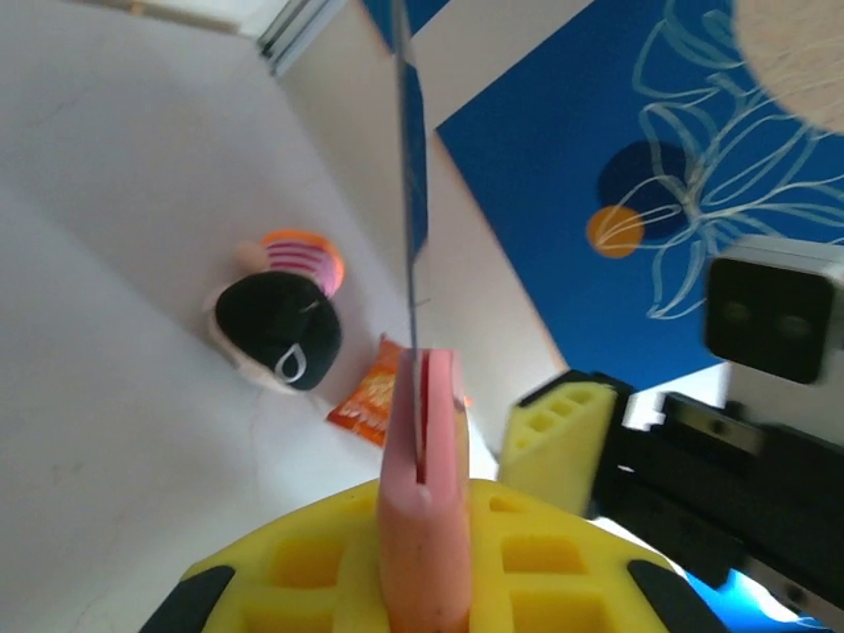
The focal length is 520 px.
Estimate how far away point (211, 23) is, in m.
0.646
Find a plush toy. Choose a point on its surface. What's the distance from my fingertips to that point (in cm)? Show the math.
Where the fingertips would meet: at (431, 508), depth ≈ 9.4 cm
Plush toy: at (273, 322), depth ≈ 39.7 cm
Forward = object depth - fingertip depth = 39.7 - 9.4 = 30.3 cm
Right of the fingertips ≈ -11.6 cm
Down from the fingertips ≈ -3.0 cm
Total distance = √(forward² + right² + down²) = √(30.3² + (-11.6)² + (-3.0)²) = 32.6 cm
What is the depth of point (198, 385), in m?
0.421
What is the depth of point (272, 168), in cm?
59.9
